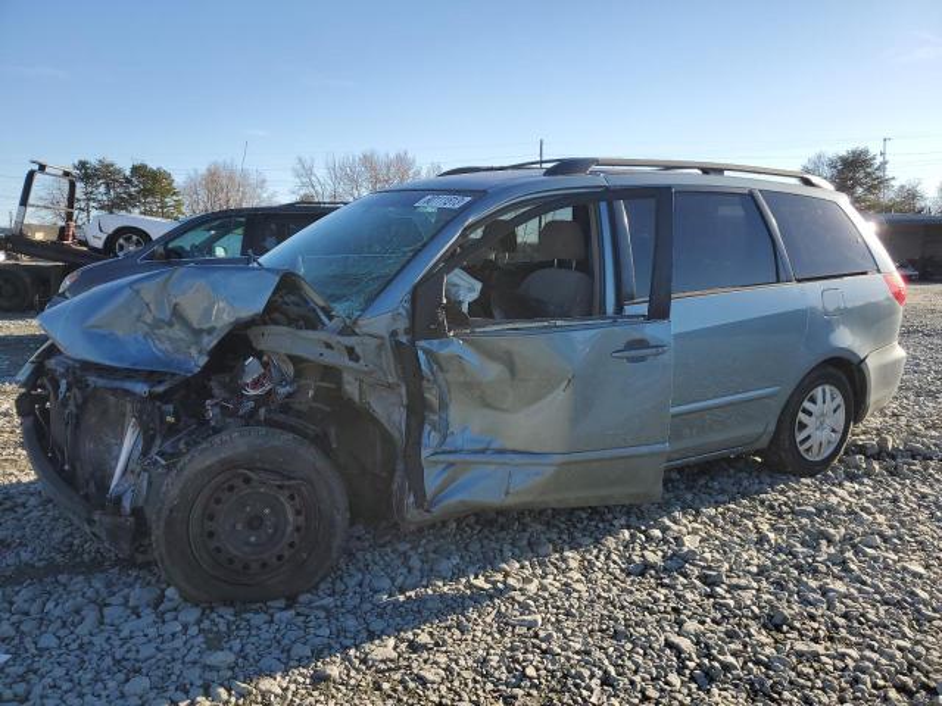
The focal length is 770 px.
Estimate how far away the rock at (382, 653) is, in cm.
291.2
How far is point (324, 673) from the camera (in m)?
2.779
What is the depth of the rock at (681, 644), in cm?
302.3
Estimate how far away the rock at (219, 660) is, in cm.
285.0
